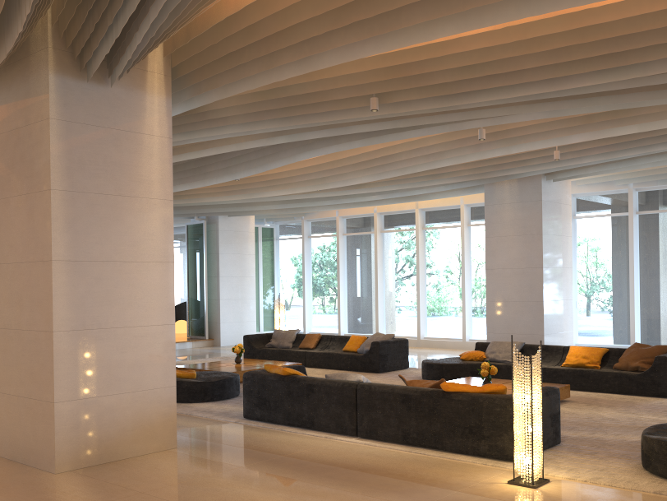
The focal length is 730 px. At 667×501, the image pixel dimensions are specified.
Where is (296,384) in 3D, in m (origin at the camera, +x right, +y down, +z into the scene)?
(-0.41, 1.51, 8.19)

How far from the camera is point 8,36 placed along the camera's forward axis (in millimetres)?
6037

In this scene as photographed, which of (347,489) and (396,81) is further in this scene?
(396,81)

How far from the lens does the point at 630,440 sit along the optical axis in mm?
7019

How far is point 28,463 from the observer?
271 inches

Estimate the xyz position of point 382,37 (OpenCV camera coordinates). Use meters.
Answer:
(0.40, -1.73, 5.99)

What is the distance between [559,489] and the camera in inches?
216

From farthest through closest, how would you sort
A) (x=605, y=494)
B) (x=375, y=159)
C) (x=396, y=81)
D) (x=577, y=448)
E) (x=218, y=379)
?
(x=375, y=159)
(x=218, y=379)
(x=396, y=81)
(x=577, y=448)
(x=605, y=494)

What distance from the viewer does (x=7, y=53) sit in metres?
6.08

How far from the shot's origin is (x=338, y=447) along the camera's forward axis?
23.6 feet

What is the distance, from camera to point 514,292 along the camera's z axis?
13.7 meters

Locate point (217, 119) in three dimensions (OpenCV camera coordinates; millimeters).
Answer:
(-1415, -1596, 9161)

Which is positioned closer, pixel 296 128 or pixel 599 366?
pixel 296 128

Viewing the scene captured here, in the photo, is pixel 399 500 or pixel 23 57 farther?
pixel 23 57

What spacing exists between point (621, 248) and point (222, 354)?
9.36 meters

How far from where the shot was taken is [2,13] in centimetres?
628

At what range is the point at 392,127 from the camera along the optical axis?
8.86 m

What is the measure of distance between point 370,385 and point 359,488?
1822mm

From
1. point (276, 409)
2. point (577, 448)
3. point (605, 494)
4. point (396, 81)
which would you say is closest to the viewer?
point (605, 494)

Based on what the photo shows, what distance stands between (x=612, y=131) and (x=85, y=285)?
22.0 feet

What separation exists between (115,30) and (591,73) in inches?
168

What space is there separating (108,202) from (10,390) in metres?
2.03

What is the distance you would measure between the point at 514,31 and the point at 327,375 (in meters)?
4.12
